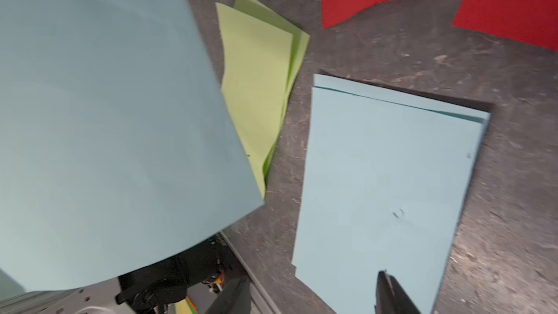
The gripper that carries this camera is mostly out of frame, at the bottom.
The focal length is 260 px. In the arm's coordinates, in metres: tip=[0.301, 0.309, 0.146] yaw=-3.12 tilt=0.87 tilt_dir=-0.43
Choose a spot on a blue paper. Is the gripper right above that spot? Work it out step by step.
Blue paper: at (393, 144)
Going straight down, the gripper lands at: (446, 212)
Error right in the picture ≈ -0.041 m
Error up in the picture ≈ 0.042 m
Picture right, in the arm's axes = (cos(yaw), sin(yaw)) = (cos(-3.12), sin(-3.12)) = (-1.000, -0.022)
Picture up, in the arm's axes = (-sin(yaw), cos(yaw)) = (0.022, -1.000)
Move = error right * picture right + error up * picture up = -0.041 * (-1.000, -0.022) + 0.042 * (0.022, -1.000) = (0.042, -0.041) m
Goal = tip + move = (0.301, 0.309) + (0.042, -0.041) = (0.343, 0.268) m
Length of the move = sqrt(0.042^2 + (-0.041)^2) = 0.059 m
Lined up (within 0.02 m)? 0.059 >= 0.02, so no
